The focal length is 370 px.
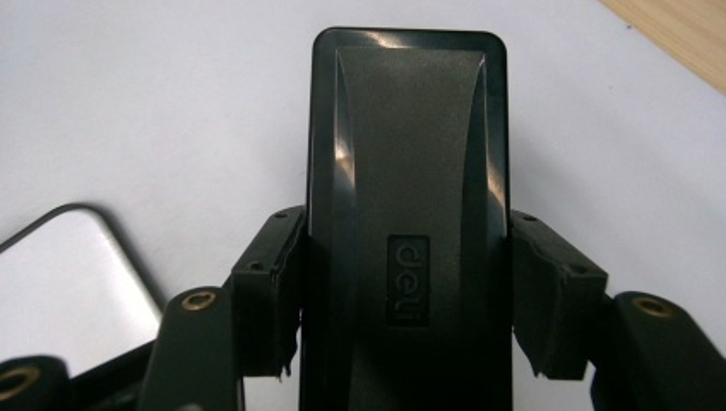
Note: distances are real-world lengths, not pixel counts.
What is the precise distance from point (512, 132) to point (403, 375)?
131 millimetres

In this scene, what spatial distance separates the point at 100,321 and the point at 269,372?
0.414ft

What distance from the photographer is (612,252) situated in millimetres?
151

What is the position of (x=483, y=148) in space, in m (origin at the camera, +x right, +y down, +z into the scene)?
(0.025, -0.012, 0.078)

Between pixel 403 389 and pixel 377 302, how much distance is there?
1.7 cm

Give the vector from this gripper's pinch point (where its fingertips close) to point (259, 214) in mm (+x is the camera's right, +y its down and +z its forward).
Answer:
(-54, -2, 51)

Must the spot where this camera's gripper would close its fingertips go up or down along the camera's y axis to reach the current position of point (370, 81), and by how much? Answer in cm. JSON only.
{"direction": "up", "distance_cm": 3.3}

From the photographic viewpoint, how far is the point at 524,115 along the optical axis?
170 mm

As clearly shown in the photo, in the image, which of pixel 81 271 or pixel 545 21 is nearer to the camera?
pixel 81 271

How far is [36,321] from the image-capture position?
0.15m

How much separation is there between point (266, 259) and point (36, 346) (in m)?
0.15

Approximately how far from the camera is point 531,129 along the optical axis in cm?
16.8

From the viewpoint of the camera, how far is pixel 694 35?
6.77 inches

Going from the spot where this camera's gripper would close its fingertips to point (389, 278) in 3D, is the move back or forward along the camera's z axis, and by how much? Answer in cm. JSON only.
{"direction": "back", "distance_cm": 3.8}

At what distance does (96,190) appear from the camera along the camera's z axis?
0.563ft

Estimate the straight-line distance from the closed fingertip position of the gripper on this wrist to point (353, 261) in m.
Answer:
0.04

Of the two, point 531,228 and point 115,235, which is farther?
point 115,235

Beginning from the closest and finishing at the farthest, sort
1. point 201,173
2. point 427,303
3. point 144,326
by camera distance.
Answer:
point 427,303
point 144,326
point 201,173

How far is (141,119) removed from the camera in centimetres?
18.1

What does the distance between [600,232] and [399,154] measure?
120 millimetres

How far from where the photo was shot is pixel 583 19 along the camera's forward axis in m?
0.18

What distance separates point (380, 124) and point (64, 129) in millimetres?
184

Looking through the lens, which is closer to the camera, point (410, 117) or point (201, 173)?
point (410, 117)

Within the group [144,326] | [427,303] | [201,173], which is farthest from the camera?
[201,173]

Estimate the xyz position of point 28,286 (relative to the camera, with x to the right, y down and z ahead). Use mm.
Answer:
(-142, 35, 157)

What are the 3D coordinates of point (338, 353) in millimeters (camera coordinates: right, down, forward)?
(-5, 29, 73)

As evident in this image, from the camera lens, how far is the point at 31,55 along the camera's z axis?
0.20m
